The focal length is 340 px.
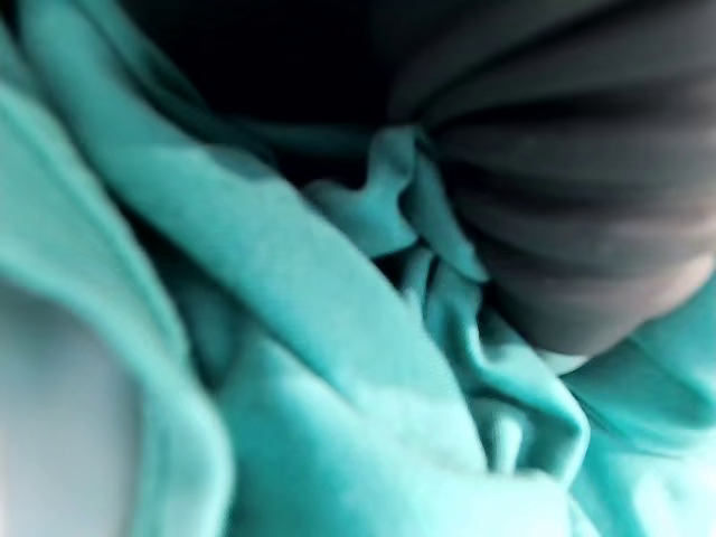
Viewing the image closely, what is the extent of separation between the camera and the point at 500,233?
69 mm

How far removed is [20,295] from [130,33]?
0.176ft

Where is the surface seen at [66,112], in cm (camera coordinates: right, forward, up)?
(-5.2, 5.8, 2.9)

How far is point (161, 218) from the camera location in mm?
57

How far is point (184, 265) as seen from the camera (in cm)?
6.0

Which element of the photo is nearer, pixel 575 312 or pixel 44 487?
pixel 44 487

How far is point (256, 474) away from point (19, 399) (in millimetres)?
31

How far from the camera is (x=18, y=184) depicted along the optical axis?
0.045 meters

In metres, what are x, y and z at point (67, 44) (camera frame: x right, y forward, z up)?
(-0.052, 0.058, 0.041)

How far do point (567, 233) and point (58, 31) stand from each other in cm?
9.7

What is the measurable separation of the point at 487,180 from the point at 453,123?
0.013m

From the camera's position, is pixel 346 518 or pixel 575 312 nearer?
pixel 346 518

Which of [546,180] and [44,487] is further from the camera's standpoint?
[546,180]

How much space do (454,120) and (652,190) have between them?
3.7cm

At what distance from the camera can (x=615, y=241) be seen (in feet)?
0.201

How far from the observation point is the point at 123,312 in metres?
0.046

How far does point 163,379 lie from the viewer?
4.5 cm

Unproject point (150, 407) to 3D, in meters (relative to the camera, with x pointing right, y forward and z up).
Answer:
(-0.029, 0.045, -0.017)

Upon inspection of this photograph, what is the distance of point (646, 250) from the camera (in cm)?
6.2

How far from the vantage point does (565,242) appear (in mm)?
64

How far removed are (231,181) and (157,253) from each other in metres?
0.019
